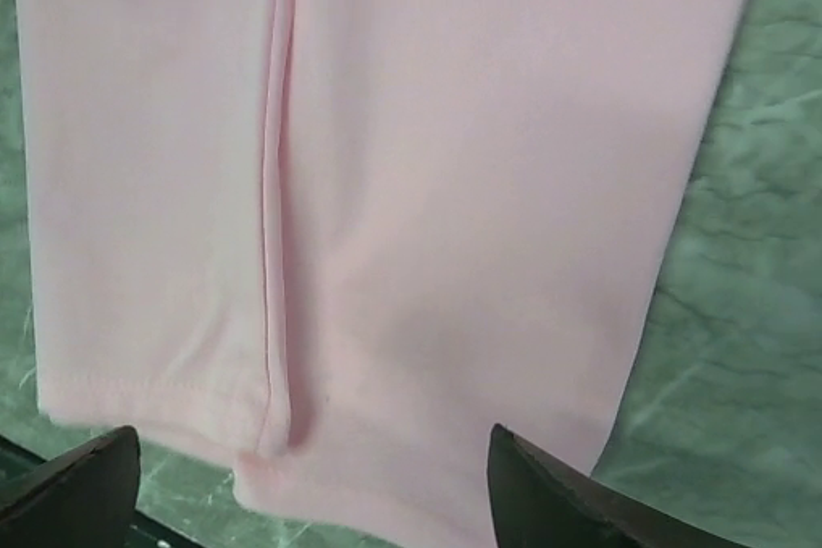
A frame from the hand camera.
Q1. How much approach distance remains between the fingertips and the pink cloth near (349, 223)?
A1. 8.6 centimeters.

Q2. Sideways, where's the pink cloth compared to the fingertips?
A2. Right: 1.0 centimeters.

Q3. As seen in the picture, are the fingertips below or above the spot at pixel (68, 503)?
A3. Above.

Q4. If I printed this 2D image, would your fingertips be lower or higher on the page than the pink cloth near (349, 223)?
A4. Lower.

